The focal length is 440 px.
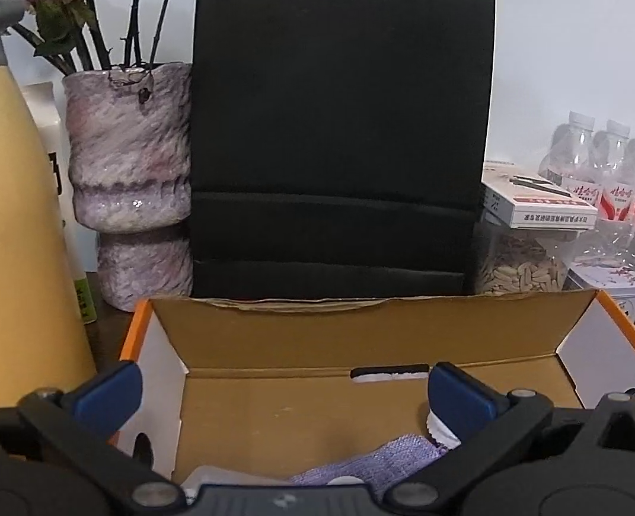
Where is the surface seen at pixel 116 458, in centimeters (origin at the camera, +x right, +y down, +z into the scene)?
(-3.5, 3.6, 6.6)

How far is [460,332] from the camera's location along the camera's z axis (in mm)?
293

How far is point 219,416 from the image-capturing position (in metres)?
0.262

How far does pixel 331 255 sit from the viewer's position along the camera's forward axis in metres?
0.395

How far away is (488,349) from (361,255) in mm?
142

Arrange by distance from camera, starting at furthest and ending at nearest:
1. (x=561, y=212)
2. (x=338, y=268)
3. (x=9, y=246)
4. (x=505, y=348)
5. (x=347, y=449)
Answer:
(x=338, y=268), (x=561, y=212), (x=505, y=348), (x=347, y=449), (x=9, y=246)

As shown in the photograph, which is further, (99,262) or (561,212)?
(99,262)

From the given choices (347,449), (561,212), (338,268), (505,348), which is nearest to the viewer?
(347,449)

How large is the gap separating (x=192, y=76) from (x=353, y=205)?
0.175 metres

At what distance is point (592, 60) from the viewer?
0.420 metres

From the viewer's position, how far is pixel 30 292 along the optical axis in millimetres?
206

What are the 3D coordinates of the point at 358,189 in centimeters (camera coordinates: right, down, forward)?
(3.5, -5.9, 37.3)

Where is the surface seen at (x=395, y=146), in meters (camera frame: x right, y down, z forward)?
(0.066, -0.093, 0.357)

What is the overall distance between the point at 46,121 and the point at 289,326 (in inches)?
10.57

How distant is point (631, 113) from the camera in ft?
1.456

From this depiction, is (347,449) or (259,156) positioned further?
(259,156)

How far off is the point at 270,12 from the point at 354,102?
4.02 inches

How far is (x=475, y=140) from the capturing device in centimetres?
34.8

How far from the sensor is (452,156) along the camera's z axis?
355mm

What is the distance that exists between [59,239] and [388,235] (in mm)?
266

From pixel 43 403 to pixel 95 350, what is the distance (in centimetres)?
31.0

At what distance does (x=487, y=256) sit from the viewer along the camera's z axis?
395mm

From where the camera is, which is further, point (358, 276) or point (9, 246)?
point (358, 276)
